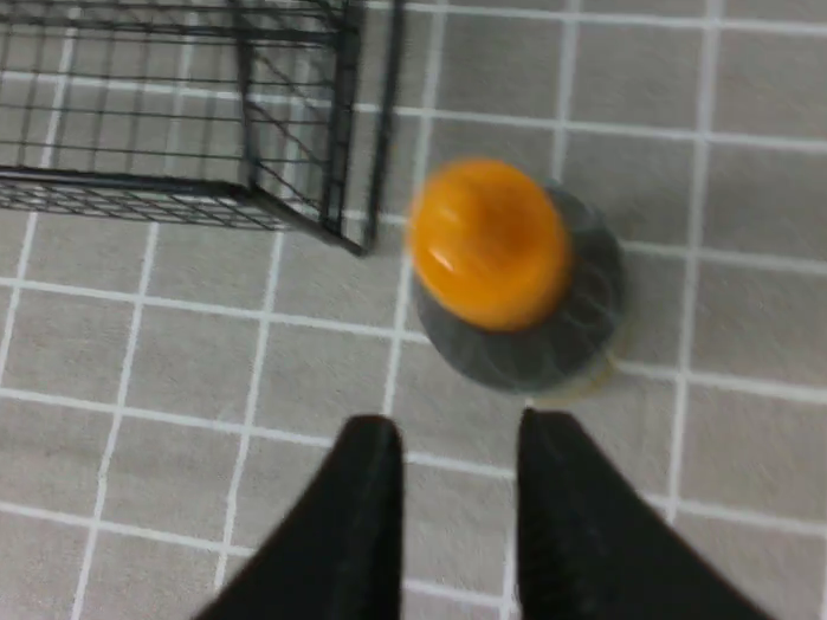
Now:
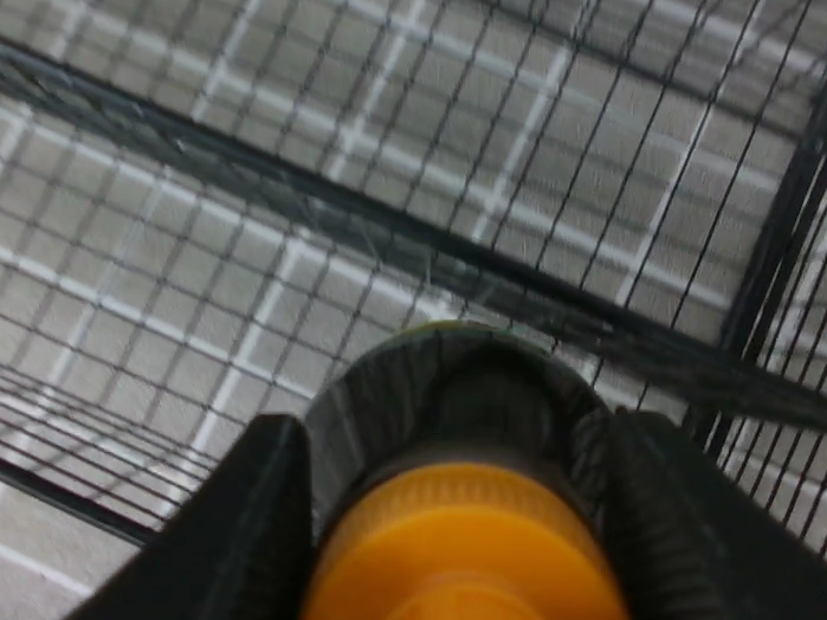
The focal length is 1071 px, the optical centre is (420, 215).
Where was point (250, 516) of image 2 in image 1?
on the gripper
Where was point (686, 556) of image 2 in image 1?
on the gripper
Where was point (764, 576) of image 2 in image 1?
on the gripper
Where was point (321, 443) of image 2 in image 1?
on the gripper
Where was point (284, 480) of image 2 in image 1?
on the gripper
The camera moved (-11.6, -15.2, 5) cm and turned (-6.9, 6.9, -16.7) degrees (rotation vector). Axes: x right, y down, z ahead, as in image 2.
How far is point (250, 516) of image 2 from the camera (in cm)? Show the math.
Match in image 1: it moves with the camera, so can't triangulate
Depth: about 9.2 cm
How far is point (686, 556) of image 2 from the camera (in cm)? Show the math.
Match in image 1: it moves with the camera, so can't triangulate
Depth: about 8.7 cm
